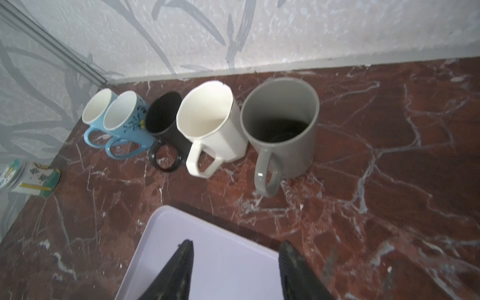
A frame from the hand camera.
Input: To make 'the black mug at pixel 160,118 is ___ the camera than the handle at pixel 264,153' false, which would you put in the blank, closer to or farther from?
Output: Closer to.
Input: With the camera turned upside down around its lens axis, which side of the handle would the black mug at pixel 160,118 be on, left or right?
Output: Right.
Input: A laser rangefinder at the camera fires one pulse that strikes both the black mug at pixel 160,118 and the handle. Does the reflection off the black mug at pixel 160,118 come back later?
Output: Yes.
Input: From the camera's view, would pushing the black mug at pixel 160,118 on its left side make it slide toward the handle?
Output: Yes.
